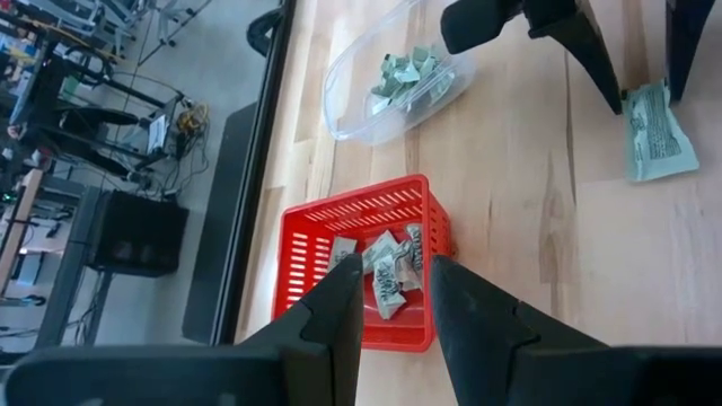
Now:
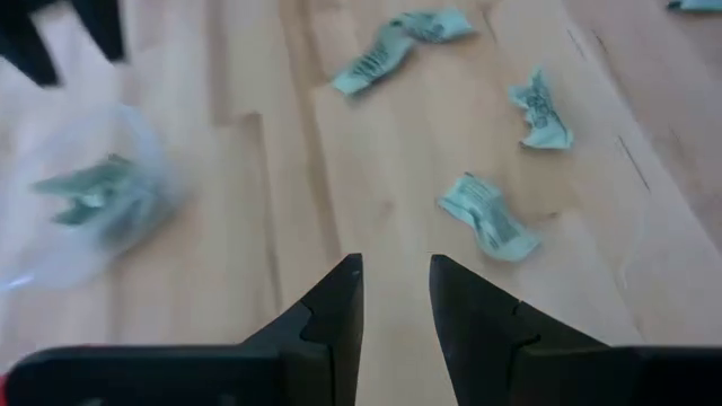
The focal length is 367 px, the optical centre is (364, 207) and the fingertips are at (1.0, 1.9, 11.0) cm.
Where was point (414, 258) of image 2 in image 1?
out of view
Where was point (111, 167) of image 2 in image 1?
[421, 51]
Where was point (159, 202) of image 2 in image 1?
[456, 80]
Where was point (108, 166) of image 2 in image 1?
[419, 50]
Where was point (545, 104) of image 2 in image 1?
out of view
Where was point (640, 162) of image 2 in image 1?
out of view
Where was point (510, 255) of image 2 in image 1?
out of view
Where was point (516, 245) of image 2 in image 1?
out of view
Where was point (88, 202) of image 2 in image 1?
[399, 79]
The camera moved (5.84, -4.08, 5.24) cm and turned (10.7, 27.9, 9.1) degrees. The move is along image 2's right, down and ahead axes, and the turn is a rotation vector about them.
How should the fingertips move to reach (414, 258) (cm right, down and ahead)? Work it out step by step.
Match in image 1: out of view, so can't triangulate
Estimated depth ≈ 20.4 cm
Right of the camera = (x − centre x) × depth ÷ focal length = (414 − 364) × 20.4 ÷ 367 = 2.8 cm
Down from the camera = (y − centre y) × depth ÷ focal length = (258 − 207) × 20.4 ÷ 367 = 2.8 cm
From the fingertips = (right, down, depth) − fingertips = (2.8, 2.8, 20.4) − (1.0, 1.9, 11.0) = (1.8, 0.9, 9.4) cm
Would the fingertips close on that exact spot? no
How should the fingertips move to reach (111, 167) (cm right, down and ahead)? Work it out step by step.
Match in image 1: (421, 51)
Lens distortion: small
With the camera's turn undone = (421, 51) rotated by (-10.7, -27.9, -9.1) degrees = (219, 129)
Shift in x = 219 − 111 = 108 px
Pixels from centre = 219 − 364 = -145 px
Depth = (focal length × move right − pixels from centre × move ahead) ÷ shift = (367 × 5.84 − (-145) × 5.24) ÷ 108 = (2143.28 − (-759.8)) ÷ 108 = 2903.08 ÷ 108 = 26.9 cm
Right of the camera ≈ -18.8 cm
Down from the camera ≈ -3.0 cm
From the fingertips = (right, down, depth) − fingertips = (-18.8, -3.0, 26.9) − (1.0, 1.9, 11.0) = (-19.8, -4.9, 15.9) cm
Would the fingertips close on that exact spot? no
